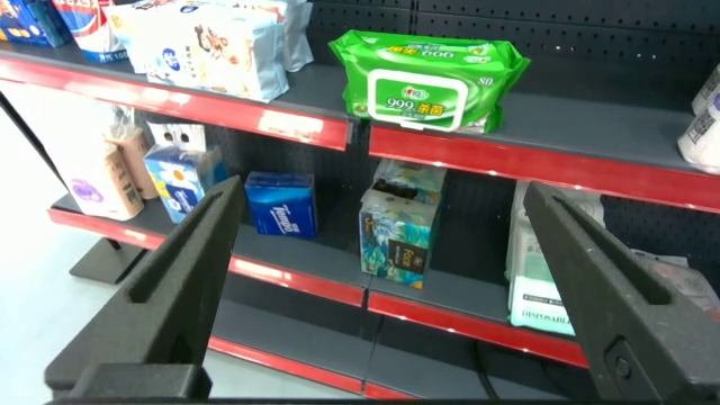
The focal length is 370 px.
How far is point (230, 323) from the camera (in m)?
1.08
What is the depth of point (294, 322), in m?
1.09
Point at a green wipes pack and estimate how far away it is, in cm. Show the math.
Pixel: (429, 82)
Opposite edges: (348, 77), (508, 88)
Span in the image = sqrt((508 - 348)**2 + (88 - 77)**2) = 160 px
True span ~ 18.4 cm
Distance = focal length * true span / span in the image = 370 * 18.4 / 160 = 42.5 cm
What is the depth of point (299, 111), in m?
0.51
